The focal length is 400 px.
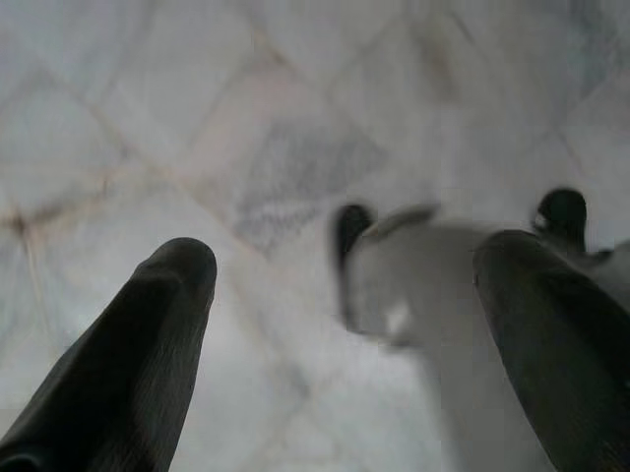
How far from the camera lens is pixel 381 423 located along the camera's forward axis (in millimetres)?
624

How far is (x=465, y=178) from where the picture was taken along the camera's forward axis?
576 mm

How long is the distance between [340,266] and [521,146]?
31.2 centimetres

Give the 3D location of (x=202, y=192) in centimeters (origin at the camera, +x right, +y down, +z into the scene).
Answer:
(-17.1, -6.3, 59.1)

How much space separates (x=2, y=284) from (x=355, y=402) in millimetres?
577

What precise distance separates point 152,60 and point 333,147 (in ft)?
0.943

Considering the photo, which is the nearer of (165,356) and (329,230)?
(165,356)

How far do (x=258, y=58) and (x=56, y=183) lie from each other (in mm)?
352

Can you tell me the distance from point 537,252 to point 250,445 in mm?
659

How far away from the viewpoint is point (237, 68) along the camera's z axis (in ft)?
1.862

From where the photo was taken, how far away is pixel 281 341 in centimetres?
61.3

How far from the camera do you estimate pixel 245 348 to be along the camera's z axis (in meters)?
0.616

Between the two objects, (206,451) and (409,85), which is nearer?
(409,85)

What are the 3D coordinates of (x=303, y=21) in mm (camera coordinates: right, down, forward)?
(-20, -300, 557)

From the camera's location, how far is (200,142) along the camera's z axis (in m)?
0.581

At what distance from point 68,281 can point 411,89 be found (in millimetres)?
587

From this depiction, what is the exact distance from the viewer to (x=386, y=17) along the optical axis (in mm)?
553

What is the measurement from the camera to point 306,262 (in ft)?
1.961

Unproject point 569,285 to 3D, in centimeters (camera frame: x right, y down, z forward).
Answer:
(4.7, 0.9, 7.4)

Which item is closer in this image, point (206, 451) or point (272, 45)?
point (272, 45)

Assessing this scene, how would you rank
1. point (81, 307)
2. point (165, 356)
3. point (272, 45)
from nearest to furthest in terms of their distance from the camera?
point (165, 356)
point (272, 45)
point (81, 307)

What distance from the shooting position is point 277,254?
1.962 feet

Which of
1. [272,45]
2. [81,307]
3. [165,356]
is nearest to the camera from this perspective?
[165,356]
